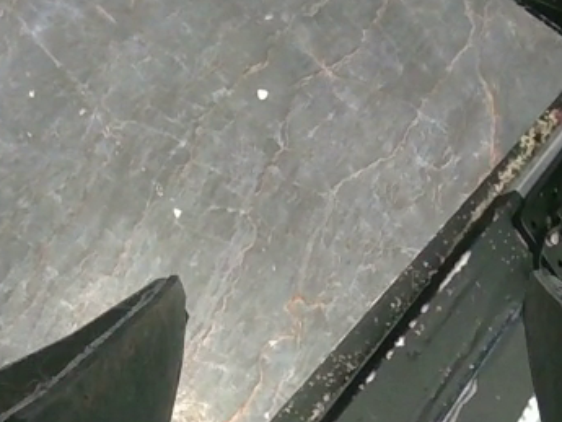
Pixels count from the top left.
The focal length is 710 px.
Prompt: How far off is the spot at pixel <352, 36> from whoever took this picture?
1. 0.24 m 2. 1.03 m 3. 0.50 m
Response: 3

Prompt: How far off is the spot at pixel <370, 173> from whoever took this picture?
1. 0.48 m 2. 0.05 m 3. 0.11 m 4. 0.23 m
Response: 1

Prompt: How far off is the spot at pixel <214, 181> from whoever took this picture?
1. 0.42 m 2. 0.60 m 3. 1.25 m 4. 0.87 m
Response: 1

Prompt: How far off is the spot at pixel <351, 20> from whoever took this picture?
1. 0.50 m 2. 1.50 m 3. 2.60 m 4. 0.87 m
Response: 1

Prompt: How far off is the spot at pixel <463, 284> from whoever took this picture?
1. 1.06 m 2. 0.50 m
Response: 2

